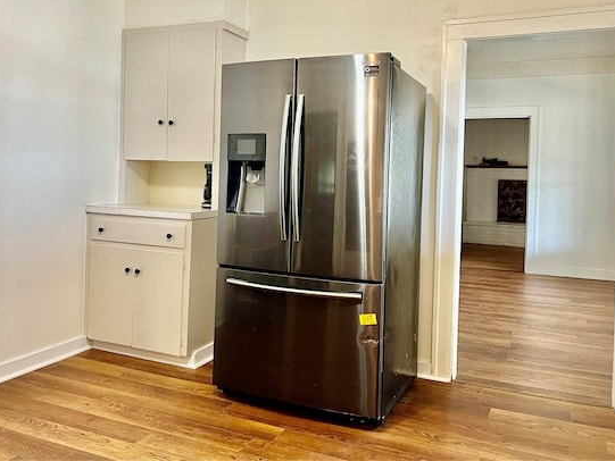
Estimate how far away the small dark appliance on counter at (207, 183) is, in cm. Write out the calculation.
Endpoints: (208, 162), (206, 209)
Actual size ~ 30.4 cm
Size in pixels = sqrt((208 - 206)**2 + (209 - 162)**2) = 47 px
Focal length ~ 540 px
Distance from the camera = focal length * actual size / size in pixels = 540 * 30.4 / 47 = 349.3 cm
